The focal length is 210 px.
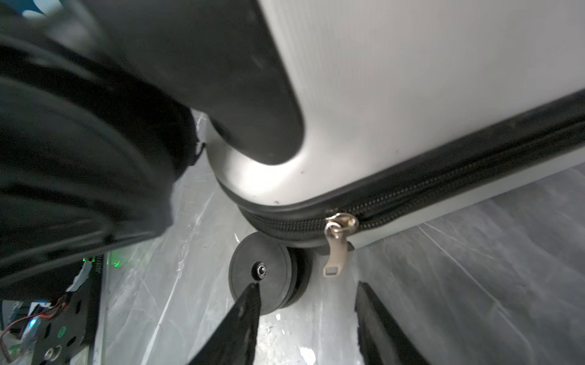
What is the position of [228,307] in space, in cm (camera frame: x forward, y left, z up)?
(19.8, 7.5, -11.9)

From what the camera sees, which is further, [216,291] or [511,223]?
[216,291]

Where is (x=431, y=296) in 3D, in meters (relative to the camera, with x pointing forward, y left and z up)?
(0.153, -0.093, -0.084)

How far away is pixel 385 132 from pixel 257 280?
147 millimetres

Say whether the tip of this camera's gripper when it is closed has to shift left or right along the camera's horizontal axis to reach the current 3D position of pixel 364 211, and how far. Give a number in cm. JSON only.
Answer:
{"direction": "right", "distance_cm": 2.7}

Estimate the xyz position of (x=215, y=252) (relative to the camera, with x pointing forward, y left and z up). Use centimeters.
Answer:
(23.5, 10.4, -8.2)

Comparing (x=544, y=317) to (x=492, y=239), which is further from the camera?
(x=492, y=239)

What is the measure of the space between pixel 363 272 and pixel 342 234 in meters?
0.10

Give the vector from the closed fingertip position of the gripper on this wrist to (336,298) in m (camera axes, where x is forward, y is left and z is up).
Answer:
(0.078, -0.026, -0.046)

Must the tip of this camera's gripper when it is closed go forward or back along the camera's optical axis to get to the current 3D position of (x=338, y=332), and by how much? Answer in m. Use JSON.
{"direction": "forward", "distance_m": 0.066}

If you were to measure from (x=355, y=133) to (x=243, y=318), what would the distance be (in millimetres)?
71

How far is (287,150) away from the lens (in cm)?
6.5

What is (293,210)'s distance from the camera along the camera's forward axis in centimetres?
8.7

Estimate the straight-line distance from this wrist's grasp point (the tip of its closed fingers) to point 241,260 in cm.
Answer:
9.5

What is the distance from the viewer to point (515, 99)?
0.06 metres

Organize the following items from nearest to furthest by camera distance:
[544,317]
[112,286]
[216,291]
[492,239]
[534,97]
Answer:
1. [534,97]
2. [544,317]
3. [492,239]
4. [216,291]
5. [112,286]

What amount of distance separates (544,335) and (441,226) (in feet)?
0.26

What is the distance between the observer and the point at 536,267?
0.14m

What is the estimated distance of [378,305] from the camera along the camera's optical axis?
0.254ft

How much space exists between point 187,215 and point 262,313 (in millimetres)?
183

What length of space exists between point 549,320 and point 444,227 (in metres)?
0.07

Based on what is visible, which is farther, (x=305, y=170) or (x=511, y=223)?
(x=511, y=223)

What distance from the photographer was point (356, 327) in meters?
0.16

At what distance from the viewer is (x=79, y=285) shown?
0.855 ft

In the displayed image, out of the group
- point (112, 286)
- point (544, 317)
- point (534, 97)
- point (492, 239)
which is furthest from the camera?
point (112, 286)

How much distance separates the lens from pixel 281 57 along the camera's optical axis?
0.04m

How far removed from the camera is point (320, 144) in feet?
0.20
